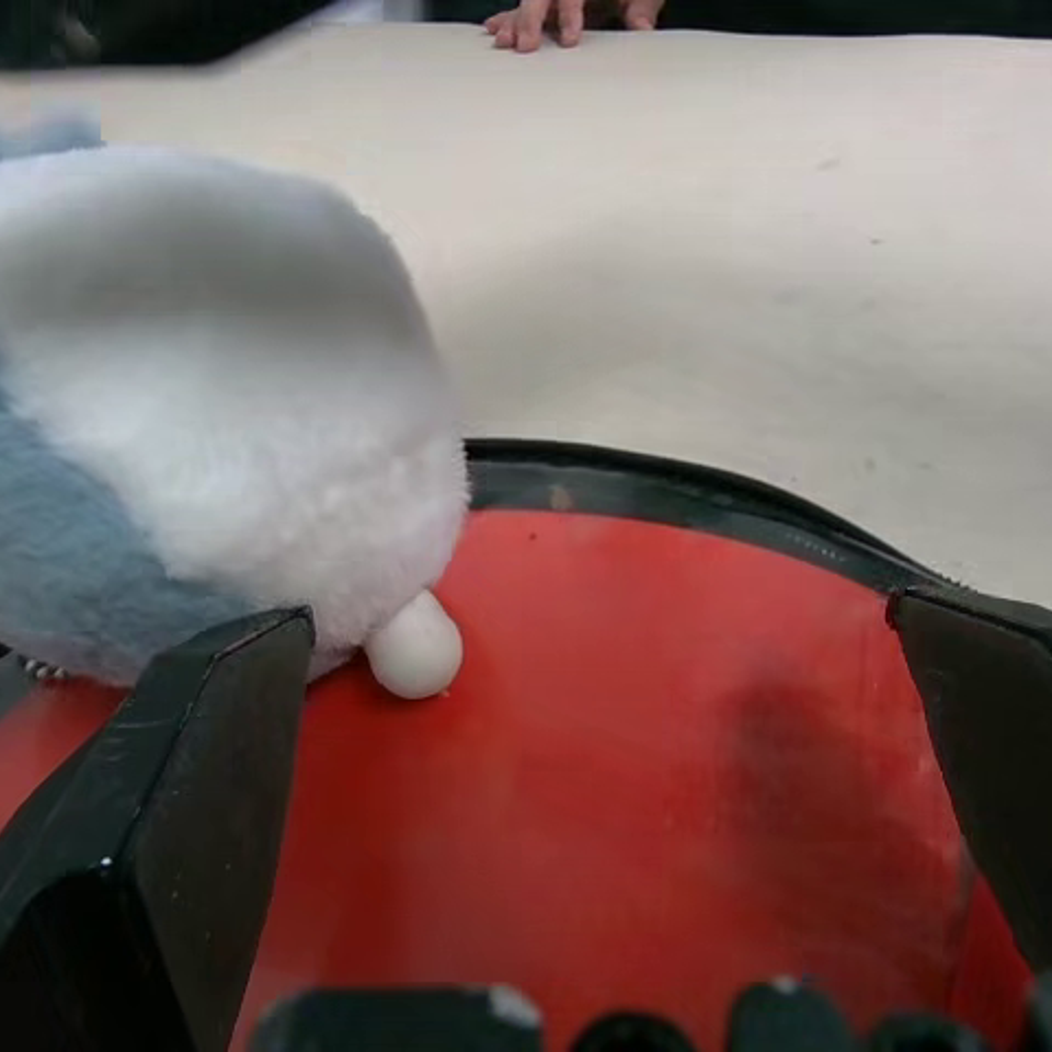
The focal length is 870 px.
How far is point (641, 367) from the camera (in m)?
0.23
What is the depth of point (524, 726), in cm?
12.9
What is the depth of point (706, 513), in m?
0.17
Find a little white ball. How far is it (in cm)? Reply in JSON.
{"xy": [415, 647], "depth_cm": 12.7}
